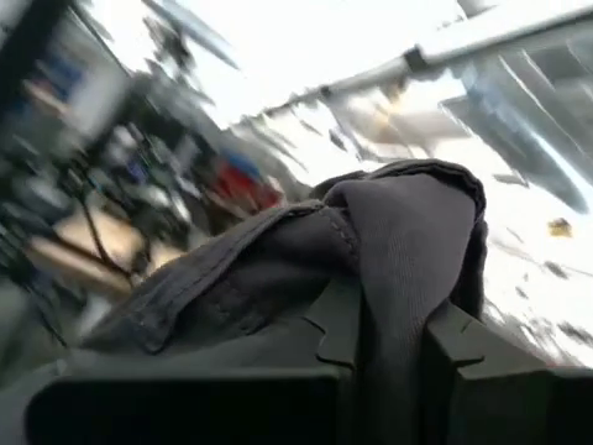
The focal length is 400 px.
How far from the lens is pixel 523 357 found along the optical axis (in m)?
0.061

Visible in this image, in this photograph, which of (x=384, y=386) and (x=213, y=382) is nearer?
(x=213, y=382)

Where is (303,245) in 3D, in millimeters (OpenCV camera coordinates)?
(2, 6, 101)

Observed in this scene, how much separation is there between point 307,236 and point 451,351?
47 millimetres

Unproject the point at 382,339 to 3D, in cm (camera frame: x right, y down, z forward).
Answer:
(1.7, 2.3, 7.8)

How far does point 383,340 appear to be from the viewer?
0.078 metres

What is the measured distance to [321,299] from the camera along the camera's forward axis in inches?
3.32

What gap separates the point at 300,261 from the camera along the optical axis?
0.103 metres

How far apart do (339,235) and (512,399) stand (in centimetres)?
5.7

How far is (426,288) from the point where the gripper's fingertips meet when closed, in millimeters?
28

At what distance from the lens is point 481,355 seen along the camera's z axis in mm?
61

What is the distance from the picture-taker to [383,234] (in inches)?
3.58

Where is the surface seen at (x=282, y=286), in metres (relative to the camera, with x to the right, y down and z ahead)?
(-0.003, 0.016, 0.101)

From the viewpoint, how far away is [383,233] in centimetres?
9.1

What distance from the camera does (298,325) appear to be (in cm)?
7.3

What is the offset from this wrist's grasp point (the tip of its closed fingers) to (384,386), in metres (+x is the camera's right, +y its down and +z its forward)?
(-0.003, 0.013, -0.033)

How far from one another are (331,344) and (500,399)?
0.090 feet

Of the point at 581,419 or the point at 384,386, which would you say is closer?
the point at 581,419

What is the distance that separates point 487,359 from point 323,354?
0.083 feet

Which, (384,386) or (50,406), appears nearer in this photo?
(50,406)

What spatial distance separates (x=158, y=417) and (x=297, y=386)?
0.040 feet

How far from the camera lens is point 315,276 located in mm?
100
